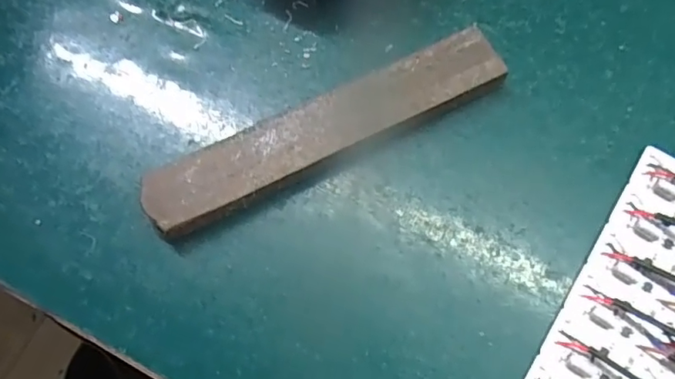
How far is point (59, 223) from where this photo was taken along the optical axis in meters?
0.277

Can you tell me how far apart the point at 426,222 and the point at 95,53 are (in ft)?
0.710

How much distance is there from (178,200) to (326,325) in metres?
0.095

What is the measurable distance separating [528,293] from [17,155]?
27.8 cm

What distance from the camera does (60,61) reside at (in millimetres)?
313

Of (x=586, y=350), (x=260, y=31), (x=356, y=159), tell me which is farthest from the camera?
(x=260, y=31)

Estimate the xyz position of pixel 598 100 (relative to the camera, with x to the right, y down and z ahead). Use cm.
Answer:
(14.5, -5.0, 29.6)

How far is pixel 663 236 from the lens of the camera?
26.5 centimetres

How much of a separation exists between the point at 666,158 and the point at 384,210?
0.151 metres

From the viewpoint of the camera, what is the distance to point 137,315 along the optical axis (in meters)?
0.257

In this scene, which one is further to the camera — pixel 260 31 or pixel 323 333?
pixel 260 31

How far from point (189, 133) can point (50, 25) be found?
0.390 feet

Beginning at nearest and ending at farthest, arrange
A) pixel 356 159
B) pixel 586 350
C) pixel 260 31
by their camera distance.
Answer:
pixel 586 350 → pixel 356 159 → pixel 260 31

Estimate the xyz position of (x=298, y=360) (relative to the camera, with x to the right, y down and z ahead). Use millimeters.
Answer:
(-18, 80, 250)

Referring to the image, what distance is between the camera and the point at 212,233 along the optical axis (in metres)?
0.275

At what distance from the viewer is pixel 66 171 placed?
11.26 inches

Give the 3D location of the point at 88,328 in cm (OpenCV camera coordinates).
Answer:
(-12.1, 6.7, 25.8)

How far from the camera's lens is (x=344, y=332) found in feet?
0.834

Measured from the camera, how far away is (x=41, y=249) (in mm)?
269

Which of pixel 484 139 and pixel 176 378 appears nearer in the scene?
pixel 176 378

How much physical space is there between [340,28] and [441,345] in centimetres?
18.9

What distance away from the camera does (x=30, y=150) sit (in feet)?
0.949

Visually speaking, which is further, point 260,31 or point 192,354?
point 260,31
